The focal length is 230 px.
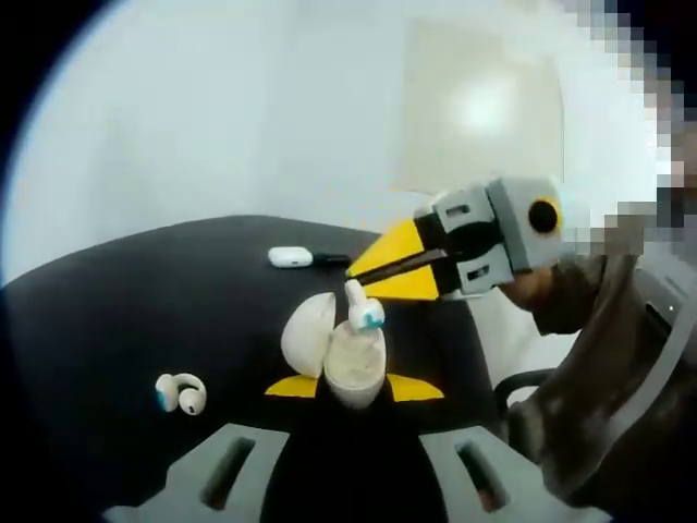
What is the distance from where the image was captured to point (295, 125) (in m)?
0.66

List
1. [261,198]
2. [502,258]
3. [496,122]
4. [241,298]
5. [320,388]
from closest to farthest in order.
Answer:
[320,388]
[502,258]
[241,298]
[496,122]
[261,198]

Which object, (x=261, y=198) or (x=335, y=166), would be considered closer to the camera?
(x=335, y=166)

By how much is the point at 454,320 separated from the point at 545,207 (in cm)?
14.3

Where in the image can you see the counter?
(132, 315)

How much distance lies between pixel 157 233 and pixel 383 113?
2.271 feet

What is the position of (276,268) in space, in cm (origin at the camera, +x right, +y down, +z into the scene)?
(-10.3, 0.2, 29.1)

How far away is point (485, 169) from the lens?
1.813ft

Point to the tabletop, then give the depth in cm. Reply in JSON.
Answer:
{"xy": [162, 294], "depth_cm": 17.2}

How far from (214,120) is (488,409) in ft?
2.64

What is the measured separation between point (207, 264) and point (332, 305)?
0.794 ft

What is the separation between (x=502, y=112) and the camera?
471mm

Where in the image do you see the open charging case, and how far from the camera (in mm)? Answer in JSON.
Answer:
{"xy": [352, 364], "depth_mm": 100}

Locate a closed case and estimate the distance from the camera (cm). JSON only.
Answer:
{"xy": [291, 257], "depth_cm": 29.3}

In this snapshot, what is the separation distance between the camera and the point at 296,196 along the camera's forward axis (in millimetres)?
731

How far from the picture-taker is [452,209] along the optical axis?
148mm

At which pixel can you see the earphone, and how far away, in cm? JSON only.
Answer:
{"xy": [362, 308], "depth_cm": 11.9}

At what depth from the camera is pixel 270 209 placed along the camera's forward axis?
0.77 meters

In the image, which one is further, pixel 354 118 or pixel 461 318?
pixel 354 118

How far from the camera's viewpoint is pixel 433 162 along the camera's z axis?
593 mm

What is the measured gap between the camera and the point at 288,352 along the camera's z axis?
0.10 metres

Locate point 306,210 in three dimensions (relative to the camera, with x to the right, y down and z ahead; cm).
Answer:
(-15.8, -18.5, 73.8)
